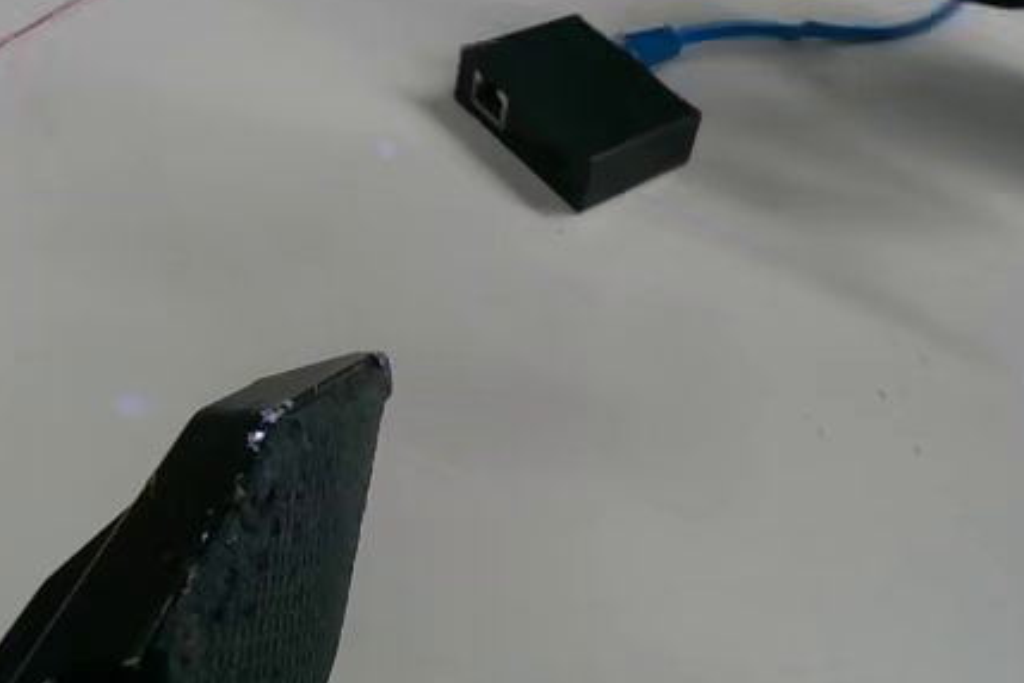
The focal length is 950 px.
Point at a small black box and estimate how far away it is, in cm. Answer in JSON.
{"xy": [574, 106], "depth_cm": 25.1}
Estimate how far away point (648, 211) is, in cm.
25.0
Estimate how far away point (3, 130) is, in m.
0.22
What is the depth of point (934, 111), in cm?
31.4
